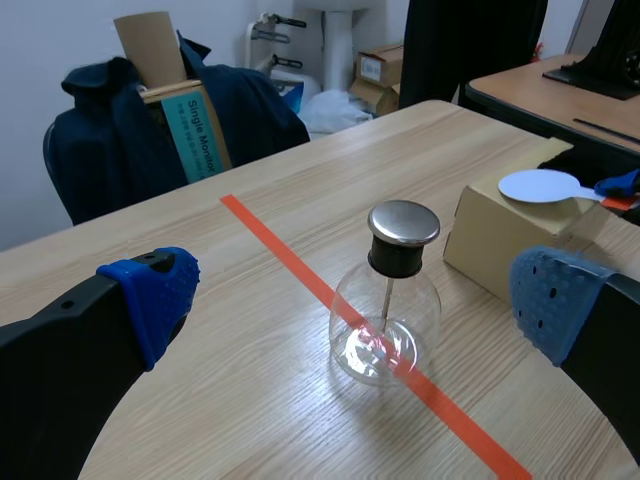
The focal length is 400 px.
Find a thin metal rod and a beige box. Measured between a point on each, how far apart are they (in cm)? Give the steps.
Thin metal rod: pixel (390, 280), depth ≈ 28.5 cm
Beige box: pixel (381, 99), depth ≈ 221.0 cm
Offset in the image plane ≈ 90.6 cm
Depth offset = 221.0 - 28.5 = 192.5 cm
Straight-line distance = √(offset in the image plane² + depth offset²) = √(90.6² + 192.5²) = 212.8 cm
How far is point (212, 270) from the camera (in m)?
0.446
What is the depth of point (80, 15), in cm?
133.0
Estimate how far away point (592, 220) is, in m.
0.404
